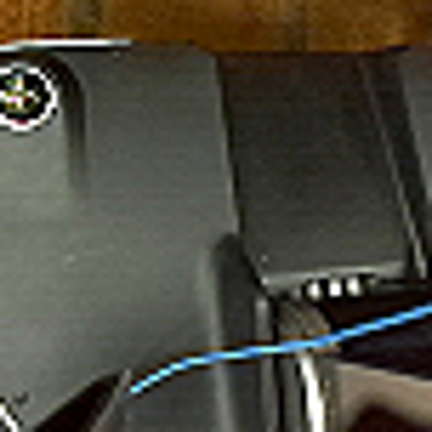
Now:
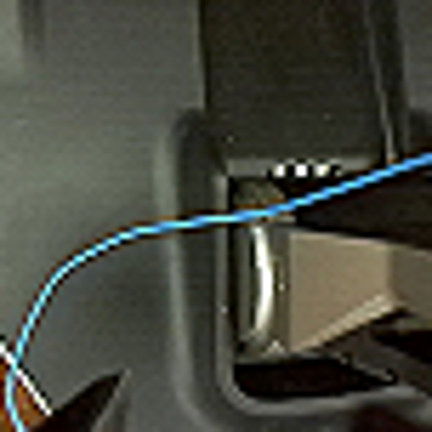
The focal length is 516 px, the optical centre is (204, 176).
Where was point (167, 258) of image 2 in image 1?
[216, 384]
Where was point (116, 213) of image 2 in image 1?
[163, 339]
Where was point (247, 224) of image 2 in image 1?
[293, 354]
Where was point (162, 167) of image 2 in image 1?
[203, 292]
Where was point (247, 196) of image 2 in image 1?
[287, 318]
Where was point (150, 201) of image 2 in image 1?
[195, 327]
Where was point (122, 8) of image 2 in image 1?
[158, 143]
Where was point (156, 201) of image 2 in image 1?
[201, 327]
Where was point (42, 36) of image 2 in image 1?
[87, 175]
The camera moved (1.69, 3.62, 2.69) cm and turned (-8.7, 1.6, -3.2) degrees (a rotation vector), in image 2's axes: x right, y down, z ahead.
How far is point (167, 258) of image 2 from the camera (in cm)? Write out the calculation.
In image 1: (216, 384)
Lens distortion: small
Without the rotation = (216, 384) rotated by (8.7, -1.6, 3.2) degrees = (192, 298)
Parallax in y = 298 - 258 = 40 px
Pixels from centre = 298 - 176 = 122 px
Depth = (focal length * move down - pixels from centre * move ahead) / parallax = (516 * 3.62 - 122 * 2.69) / 40 = (1867.92 - 328.18) / 40 = 1539.74 / 40 = 38.5 cm
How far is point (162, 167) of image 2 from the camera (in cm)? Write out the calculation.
In image 1: (203, 292)
Lens distortion: small
Without the rotation = (203, 292) rotated by (8.7, -1.6, 3.2) degrees = (185, 211)
Parallax in y = 211 - 167 = 44 px
Pixels from centre = 211 - 176 = 35 px
Depth = (focal length * move down - pixels from centre * move ahead) / parallax = (516 * 3.62 - 35 * 2.69) / 44 = (1867.92 - 94.15) / 44 = 1773.77 / 44 = 40.3 cm
